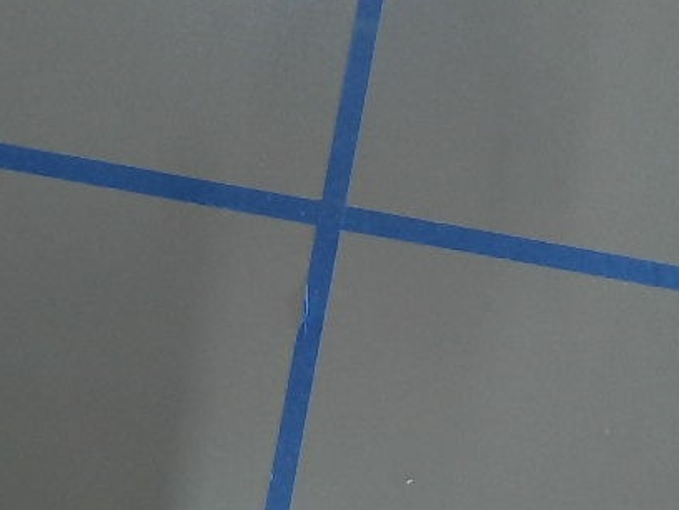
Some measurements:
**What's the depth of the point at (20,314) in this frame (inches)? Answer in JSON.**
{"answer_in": 12.0}

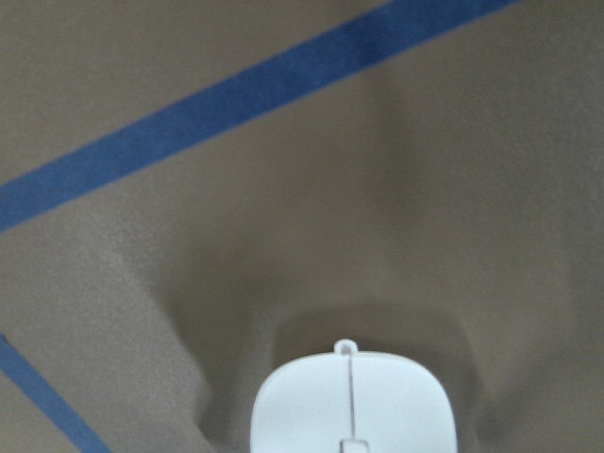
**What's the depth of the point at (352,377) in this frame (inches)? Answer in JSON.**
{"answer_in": 5.1}

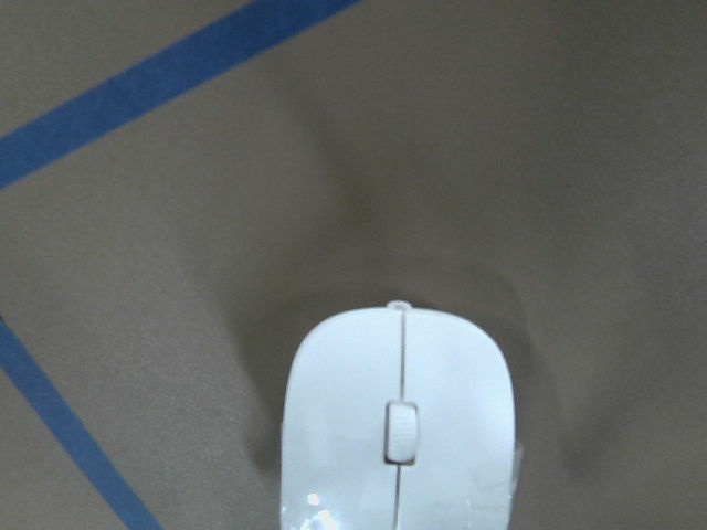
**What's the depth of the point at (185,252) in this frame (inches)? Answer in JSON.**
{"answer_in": 5.4}

